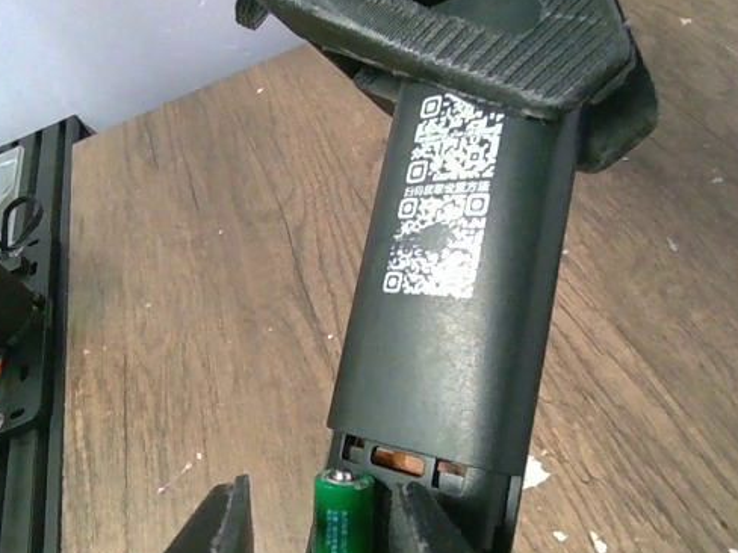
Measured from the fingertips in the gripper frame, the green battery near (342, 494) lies 1 millimetre to the left, 3 millimetres up and 2 millimetres forward.
